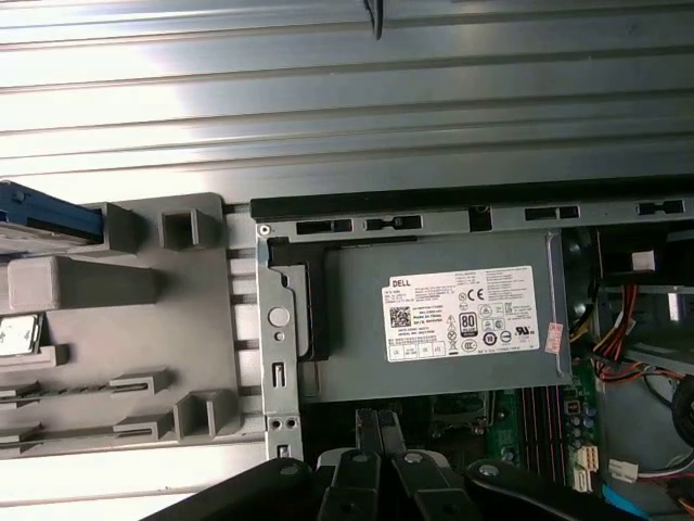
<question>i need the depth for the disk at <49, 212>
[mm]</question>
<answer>Around 274 mm.</answer>
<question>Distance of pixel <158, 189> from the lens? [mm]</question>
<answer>Maybe 377 mm.</answer>
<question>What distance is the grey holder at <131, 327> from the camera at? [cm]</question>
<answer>The camera is 36.4 cm from the grey holder at <131, 327>.</answer>
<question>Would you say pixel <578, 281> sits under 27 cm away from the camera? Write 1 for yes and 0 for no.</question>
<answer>0</answer>
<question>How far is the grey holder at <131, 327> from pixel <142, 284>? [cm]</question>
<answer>4.7 cm or so.</answer>
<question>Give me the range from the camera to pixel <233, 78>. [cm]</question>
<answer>Its depth is about 38.2 cm.</answer>
